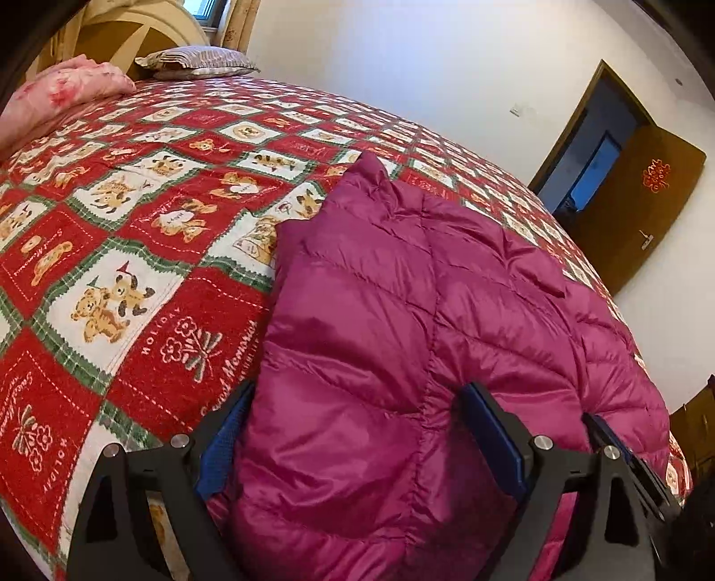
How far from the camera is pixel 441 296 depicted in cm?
12.1

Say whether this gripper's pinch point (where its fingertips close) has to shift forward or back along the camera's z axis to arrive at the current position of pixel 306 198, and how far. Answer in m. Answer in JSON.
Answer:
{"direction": "forward", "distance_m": 0.102}

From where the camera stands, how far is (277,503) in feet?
0.22

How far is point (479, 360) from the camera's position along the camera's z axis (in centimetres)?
11.0

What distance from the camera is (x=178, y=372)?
0.10 metres

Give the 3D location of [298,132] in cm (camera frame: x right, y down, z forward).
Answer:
(-10.5, -29.3, 38.7)

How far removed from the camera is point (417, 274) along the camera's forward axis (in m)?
0.12

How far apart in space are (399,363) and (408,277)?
0.04 meters

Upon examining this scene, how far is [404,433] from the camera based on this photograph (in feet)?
0.29

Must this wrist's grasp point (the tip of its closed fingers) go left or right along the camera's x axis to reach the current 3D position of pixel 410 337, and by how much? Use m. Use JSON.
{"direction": "right", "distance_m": 0.019}

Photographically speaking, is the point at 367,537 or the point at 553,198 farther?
the point at 553,198

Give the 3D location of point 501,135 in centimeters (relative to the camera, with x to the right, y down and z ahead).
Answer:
(110.3, -135.2, 163.9)

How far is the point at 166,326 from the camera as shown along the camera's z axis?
0.11 meters

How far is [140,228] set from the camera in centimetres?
14.5

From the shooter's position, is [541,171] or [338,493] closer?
[338,493]

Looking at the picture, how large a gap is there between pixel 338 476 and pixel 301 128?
0.52m

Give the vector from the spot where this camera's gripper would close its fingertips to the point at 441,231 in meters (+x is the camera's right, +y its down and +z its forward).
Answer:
(0.054, -0.085, 0.043)

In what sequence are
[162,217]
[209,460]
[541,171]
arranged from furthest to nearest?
[541,171] > [162,217] > [209,460]

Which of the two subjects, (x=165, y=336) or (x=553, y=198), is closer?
(x=165, y=336)

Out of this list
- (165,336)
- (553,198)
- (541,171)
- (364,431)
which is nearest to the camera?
(364,431)

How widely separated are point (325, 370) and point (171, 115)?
525 millimetres

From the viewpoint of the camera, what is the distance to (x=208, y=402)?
0.325 ft

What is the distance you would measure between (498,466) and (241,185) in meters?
0.28

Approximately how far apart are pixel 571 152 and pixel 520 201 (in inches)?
150.06

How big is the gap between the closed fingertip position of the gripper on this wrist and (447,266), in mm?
73

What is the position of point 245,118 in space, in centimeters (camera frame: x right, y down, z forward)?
(-19.9, -32.6, 36.2)

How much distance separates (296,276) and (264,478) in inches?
2.88
